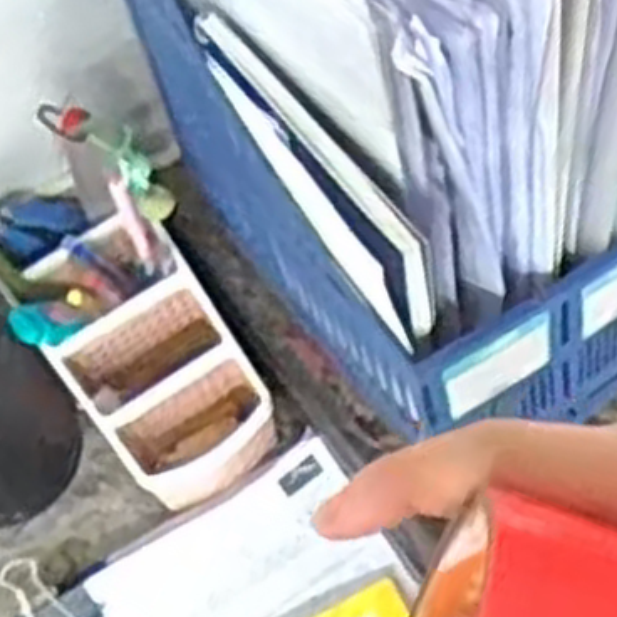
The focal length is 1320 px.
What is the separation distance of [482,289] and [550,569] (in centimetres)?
38.2

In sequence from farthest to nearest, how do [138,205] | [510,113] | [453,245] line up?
[138,205] → [453,245] → [510,113]

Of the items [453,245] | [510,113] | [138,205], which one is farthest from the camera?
[138,205]

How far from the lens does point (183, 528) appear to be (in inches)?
31.47

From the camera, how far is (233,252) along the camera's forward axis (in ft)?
2.655

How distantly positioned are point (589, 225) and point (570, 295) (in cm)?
3.4

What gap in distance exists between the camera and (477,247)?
23.45 inches

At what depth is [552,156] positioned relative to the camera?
0.566m

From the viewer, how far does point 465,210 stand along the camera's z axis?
576 mm

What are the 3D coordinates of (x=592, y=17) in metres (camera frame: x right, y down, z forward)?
(0.110, -0.112, 0.507)

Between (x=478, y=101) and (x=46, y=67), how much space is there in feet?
1.099

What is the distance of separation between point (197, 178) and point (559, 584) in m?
0.583

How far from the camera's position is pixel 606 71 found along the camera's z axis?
54.0 cm

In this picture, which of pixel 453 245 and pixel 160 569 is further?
pixel 160 569

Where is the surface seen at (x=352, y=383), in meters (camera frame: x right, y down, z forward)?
(0.025, 0.042, 0.740)

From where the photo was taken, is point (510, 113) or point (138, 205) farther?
point (138, 205)

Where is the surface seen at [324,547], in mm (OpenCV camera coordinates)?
(10, 141, 777)

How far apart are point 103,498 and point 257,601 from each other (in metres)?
0.125

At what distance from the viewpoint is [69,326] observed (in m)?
0.756

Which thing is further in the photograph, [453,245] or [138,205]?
[138,205]

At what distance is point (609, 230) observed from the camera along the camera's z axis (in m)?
0.614

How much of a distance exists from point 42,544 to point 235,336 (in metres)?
0.178

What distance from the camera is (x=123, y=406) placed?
30.89 inches
